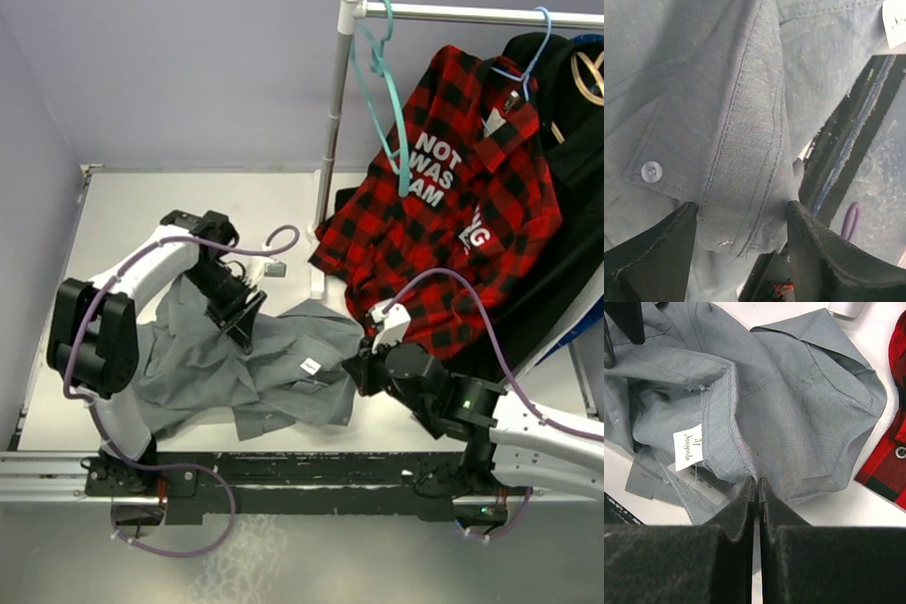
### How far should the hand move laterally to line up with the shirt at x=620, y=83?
Left by 2.4in.

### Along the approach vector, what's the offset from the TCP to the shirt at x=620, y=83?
1.9in.

